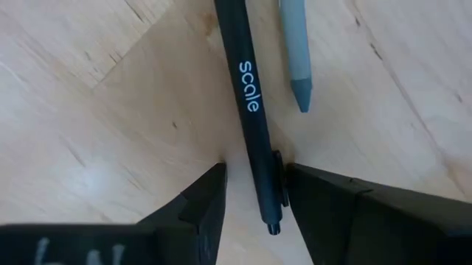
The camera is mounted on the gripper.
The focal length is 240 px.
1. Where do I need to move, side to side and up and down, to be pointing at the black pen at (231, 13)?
You'd go 1.2 centimetres left and 6.4 centimetres up.
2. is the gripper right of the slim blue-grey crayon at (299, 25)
No
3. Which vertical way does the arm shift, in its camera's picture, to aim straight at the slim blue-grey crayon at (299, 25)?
Head up to aim at the slim blue-grey crayon at (299, 25).
